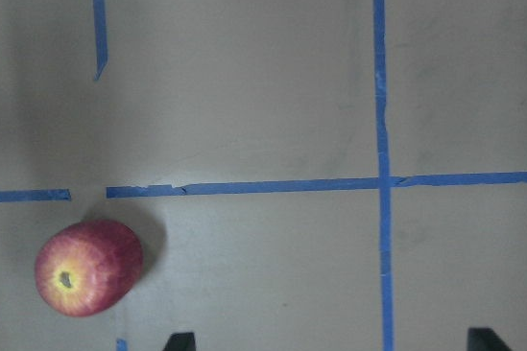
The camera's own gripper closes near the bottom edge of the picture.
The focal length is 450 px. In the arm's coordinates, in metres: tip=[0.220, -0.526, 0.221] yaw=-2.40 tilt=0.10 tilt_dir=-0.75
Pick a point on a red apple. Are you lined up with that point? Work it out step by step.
Red apple: at (89, 263)
Going straight down, the gripper lands at: (312, 239)
Gap right in the image ≈ -0.173 m
Gap up in the image ≈ -0.005 m
Image right, in the arm's axes = (cos(yaw), sin(yaw)) = (cos(-2.40), sin(-2.40)) = (-0.737, -0.675)
Image up, in the arm's axes = (-sin(yaw), cos(yaw)) = (0.675, -0.737)
Move = gap right × image right + gap up × image up = -0.173 × (-0.737, -0.675) + (-0.005) × (0.675, -0.737) = (0.124, 0.120) m
New position = tip + move = (0.220, -0.526) + (0.124, 0.120) = (0.344, -0.406) m
Length of the move = √(0.124² + 0.120²) = 0.173 m
Lined up (within 0.02 m)? 0.173 ≥ 0.02, so no
